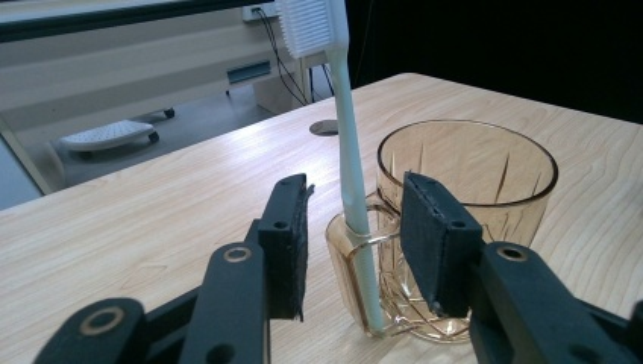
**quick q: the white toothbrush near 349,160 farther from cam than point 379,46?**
no

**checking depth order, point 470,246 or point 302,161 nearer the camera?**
point 470,246

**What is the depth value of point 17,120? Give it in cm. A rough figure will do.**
113

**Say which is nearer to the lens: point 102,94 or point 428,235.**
point 428,235

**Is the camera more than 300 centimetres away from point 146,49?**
no

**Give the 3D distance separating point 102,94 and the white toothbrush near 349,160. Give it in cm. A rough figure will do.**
145

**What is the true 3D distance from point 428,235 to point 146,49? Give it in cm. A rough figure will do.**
147

